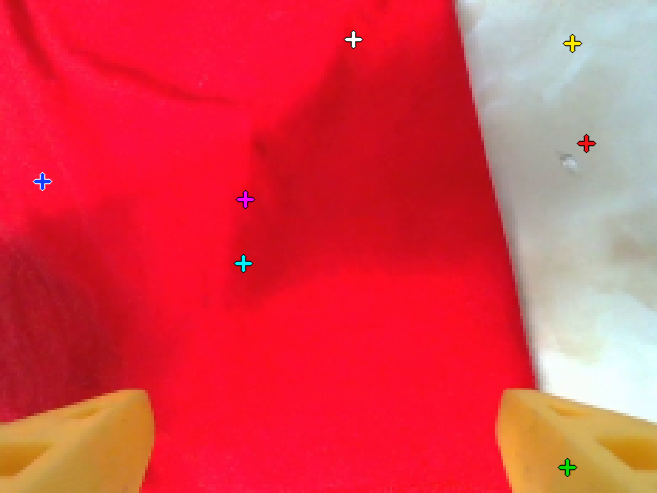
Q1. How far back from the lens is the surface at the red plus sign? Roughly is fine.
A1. 141 millimeters

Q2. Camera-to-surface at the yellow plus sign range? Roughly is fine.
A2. 142 millimeters

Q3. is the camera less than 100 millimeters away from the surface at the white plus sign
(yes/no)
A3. no

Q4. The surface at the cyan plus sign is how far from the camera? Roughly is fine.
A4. 200 millimeters

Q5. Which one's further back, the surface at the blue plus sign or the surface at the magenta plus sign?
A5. the surface at the blue plus sign

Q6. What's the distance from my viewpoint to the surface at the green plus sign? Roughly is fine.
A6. 70 millimeters

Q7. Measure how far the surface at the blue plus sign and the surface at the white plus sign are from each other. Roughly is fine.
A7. 210 millimeters

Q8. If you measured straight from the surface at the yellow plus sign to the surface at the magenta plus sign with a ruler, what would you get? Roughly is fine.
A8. 139 millimeters

